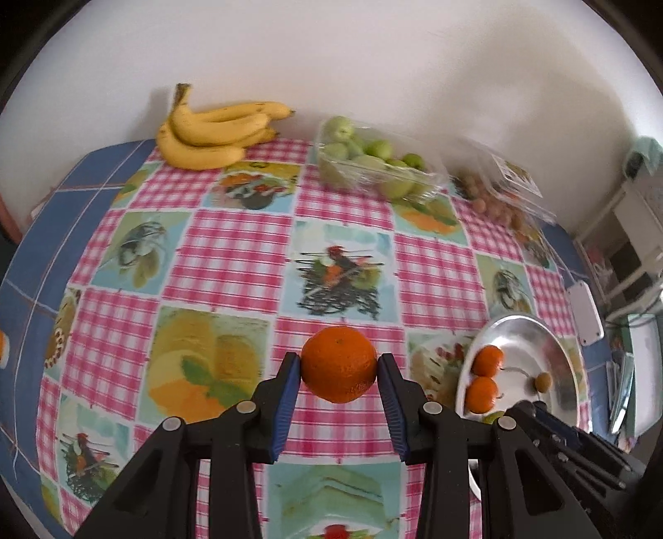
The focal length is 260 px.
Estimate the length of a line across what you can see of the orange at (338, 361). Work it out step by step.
True span ≈ 3.9 cm
Opposite edges: (338, 326), (338, 404)
Span in the image = 404 - 326 = 78 px
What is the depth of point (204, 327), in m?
0.213
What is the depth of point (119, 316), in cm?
19.5
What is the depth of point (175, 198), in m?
0.277
